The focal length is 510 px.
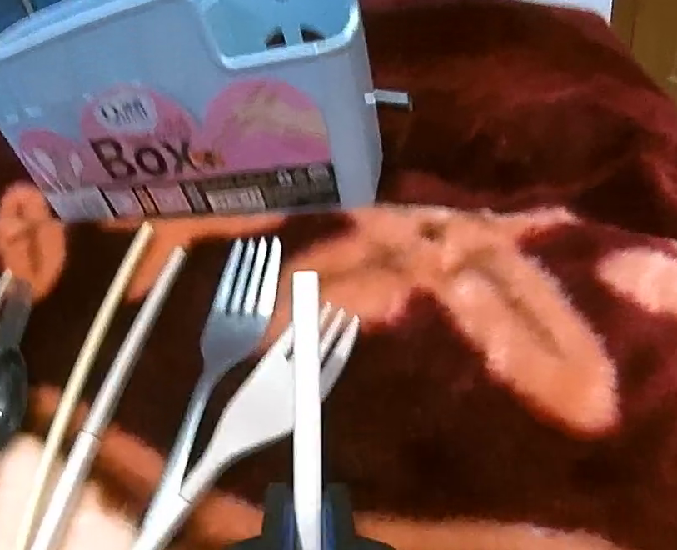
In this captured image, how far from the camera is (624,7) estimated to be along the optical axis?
1.070 meters

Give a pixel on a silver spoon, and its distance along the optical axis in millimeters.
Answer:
(306,342), 130 millimeters

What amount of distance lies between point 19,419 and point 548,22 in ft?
1.438

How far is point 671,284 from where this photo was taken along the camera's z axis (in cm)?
17.1

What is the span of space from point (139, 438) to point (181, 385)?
24 mm

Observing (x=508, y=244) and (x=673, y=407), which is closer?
(x=673, y=407)

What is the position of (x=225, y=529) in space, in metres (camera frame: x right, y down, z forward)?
(-0.033, 0.074, 0.133)

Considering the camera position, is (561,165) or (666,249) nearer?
(666,249)

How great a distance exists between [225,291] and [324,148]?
0.234ft

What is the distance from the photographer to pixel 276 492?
0.108m

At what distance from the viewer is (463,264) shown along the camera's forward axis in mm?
190

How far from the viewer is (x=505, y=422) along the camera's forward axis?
14.6 cm

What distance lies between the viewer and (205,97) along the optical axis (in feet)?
0.633

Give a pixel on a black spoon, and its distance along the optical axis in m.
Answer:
[2,409], 0.163 m

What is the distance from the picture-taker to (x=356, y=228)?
0.695 ft

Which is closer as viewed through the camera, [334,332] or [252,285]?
[334,332]

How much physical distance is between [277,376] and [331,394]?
18 millimetres

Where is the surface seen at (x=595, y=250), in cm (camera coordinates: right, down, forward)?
(10.2, -1.3, 18.5)

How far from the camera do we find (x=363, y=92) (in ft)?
0.698
